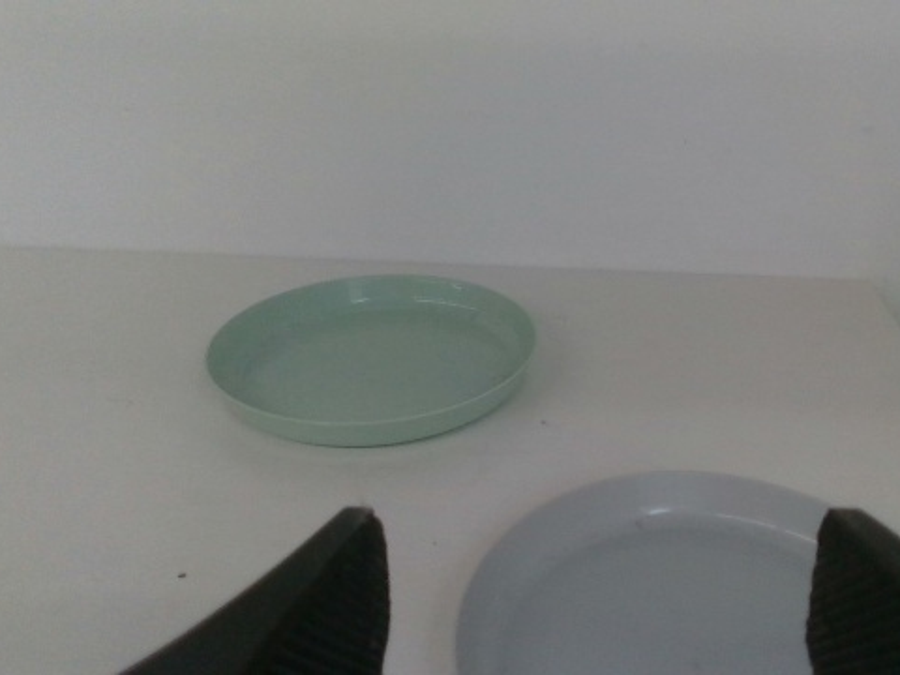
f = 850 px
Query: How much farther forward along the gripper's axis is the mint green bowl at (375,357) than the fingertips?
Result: About 377 mm, forward only.
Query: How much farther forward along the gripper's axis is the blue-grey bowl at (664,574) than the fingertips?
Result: About 195 mm, forward only.
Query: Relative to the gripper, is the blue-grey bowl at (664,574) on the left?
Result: no
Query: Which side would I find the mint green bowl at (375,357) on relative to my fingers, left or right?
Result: Hmm, left.
